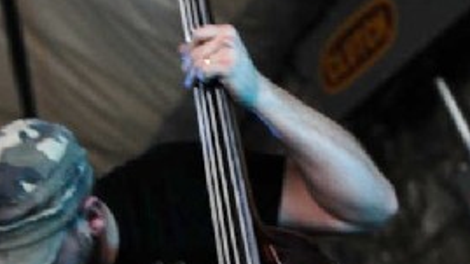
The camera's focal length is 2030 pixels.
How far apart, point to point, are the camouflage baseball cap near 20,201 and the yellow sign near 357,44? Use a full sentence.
The distance of the camouflage baseball cap near 20,201 from the yellow sign near 357,44 is about 6.0 feet.
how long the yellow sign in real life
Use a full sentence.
The longest measurement of the yellow sign is around 0.8 feet.
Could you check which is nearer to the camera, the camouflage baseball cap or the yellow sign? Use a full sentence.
Comparing the camouflage baseball cap with the yellow sign, the nearer to the camera is the camouflage baseball cap.
